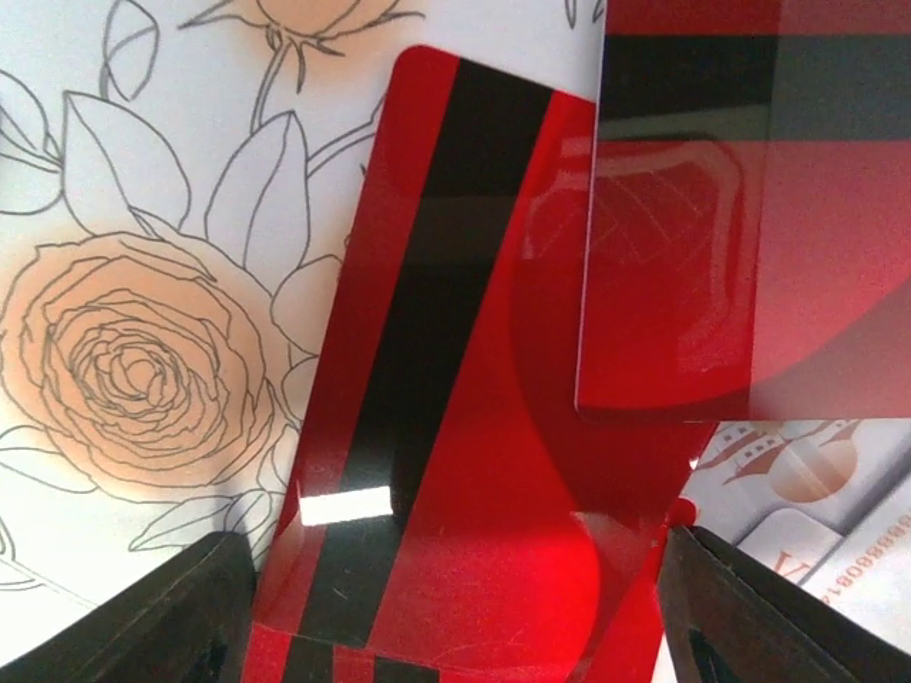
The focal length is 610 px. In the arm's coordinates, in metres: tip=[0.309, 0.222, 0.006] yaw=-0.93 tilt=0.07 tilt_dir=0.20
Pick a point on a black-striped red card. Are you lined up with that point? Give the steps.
Black-striped red card: pixel (457, 413)
Going straight down, the gripper lands at: (463, 564)
Offset right in the picture: about 0.000 m
Offset up in the picture: about 0.026 m
Picture right, in the arm's axes = (cos(yaw), sin(yaw)) = (cos(-0.93), sin(-0.93)) = (0.598, -0.802)
Picture up, in the arm's axes = (-sin(yaw), cos(yaw)) = (0.802, 0.598)
Move = offset right * picture right + offset up * picture up = 0.000 * (0.598, -0.802) + 0.026 * (0.802, 0.598) = (0.021, 0.016) m
Goal = tip + move = (0.309, 0.222) + (0.021, 0.016) = (0.330, 0.238) m
Length of the move = sqrt(0.021^2 + 0.016^2) = 0.026 m
Lined up (within 0.02 m)? 0.026 >= 0.02, so no
